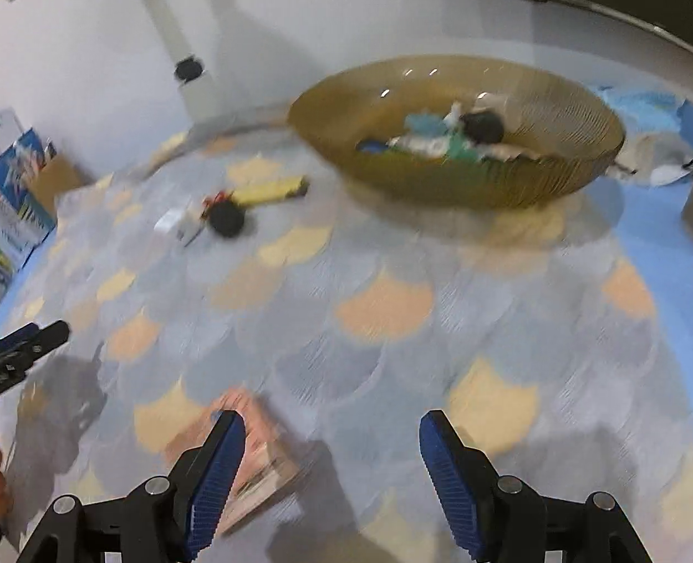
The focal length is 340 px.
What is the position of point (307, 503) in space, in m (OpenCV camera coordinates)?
(-0.016, 0.097, 0.127)

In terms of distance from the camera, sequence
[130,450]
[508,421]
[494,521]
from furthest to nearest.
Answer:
[130,450], [508,421], [494,521]

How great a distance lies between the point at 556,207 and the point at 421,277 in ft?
0.422

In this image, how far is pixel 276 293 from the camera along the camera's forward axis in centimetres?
21.9

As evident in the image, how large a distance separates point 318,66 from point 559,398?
17.93 inches

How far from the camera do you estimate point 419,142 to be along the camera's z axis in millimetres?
286

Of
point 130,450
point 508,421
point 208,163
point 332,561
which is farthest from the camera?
point 208,163

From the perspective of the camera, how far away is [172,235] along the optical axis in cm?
27.4

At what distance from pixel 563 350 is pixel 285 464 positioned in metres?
0.147

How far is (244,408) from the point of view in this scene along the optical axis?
0.143 meters

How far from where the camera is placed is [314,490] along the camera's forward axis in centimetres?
13.1

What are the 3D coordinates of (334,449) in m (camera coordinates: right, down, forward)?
(-0.005, 0.076, 0.144)

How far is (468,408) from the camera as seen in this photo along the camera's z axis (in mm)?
143

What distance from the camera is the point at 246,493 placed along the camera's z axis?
120mm

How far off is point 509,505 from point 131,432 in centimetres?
21.0

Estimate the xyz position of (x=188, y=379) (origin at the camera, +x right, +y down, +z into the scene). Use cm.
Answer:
(-9.7, 5.8, 18.8)

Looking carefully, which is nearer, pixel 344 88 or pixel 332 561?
pixel 332 561

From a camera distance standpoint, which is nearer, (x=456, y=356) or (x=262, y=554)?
(x=262, y=554)

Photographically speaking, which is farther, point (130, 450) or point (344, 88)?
point (344, 88)

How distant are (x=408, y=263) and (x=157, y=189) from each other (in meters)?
0.335

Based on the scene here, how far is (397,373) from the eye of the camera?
0.163m

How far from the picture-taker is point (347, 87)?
0.307m

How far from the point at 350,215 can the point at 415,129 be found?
0.118m
